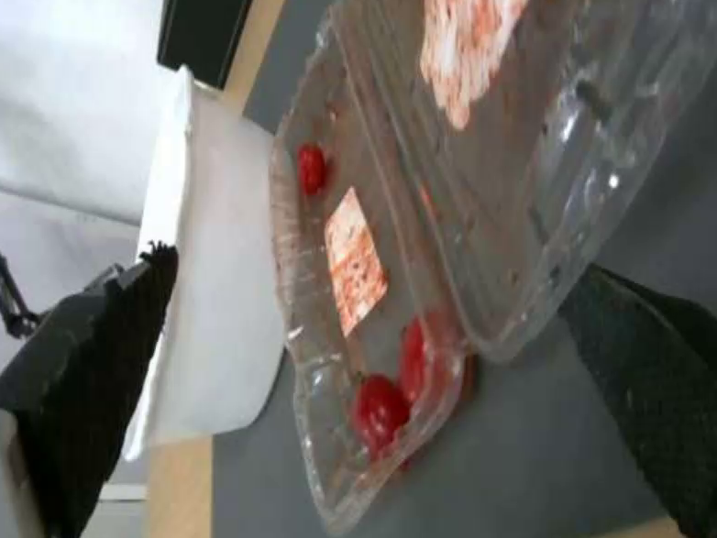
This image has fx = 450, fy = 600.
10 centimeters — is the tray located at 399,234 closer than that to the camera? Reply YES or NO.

NO

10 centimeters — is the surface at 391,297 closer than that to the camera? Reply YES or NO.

NO

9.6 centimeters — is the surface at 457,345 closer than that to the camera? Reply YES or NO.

NO

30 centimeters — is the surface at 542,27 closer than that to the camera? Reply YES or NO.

YES

